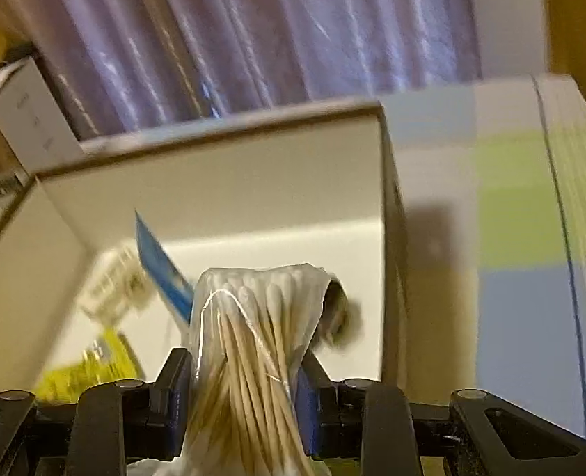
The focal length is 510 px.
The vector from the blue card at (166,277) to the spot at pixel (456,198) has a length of 26.8 cm.
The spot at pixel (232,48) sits 151.3 cm from the camera.
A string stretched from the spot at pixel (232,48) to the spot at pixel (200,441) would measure 153.8 cm.
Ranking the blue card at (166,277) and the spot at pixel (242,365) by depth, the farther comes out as the blue card at (166,277).
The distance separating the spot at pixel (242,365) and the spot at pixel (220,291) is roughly 2.2 cm.
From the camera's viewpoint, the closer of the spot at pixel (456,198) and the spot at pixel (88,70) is the spot at pixel (456,198).
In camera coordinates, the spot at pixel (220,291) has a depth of 13.9 cm.
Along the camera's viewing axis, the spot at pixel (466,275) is 38.9 cm out.
